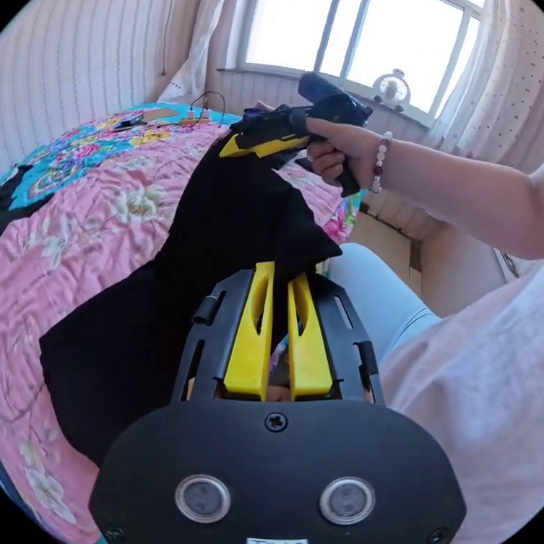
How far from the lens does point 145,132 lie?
0.846m

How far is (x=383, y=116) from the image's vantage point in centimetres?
112.8

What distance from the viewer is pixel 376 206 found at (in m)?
1.684

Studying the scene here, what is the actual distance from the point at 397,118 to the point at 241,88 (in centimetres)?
145.3

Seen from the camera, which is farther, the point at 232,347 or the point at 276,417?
the point at 232,347

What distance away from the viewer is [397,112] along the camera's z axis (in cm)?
104.4

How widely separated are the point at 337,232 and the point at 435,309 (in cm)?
102.1

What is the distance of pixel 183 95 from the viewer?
1453mm

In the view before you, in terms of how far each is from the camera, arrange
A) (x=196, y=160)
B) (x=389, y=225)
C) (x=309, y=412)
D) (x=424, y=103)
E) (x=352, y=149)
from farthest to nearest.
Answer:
1. (x=389, y=225)
2. (x=424, y=103)
3. (x=196, y=160)
4. (x=352, y=149)
5. (x=309, y=412)

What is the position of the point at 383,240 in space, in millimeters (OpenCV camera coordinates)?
(976, -273, 1589)

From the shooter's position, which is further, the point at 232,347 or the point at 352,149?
the point at 352,149

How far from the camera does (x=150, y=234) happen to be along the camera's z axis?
427 millimetres

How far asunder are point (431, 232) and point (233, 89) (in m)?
2.376

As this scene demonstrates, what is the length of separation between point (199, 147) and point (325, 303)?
93.9 centimetres

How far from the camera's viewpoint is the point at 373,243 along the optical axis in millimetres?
1537

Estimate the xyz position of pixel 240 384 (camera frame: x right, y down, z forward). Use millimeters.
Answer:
(-11, 38, 63)

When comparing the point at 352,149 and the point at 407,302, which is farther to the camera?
the point at 407,302

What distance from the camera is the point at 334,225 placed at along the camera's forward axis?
1.933 ft

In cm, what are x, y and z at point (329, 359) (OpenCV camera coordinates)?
(2.1, 3.3, 7.0)

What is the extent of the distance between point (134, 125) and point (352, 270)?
58.83 inches

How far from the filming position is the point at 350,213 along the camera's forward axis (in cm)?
69.3

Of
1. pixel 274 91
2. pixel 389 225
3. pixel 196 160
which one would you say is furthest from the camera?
pixel 389 225

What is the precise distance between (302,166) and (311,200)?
10.21 inches
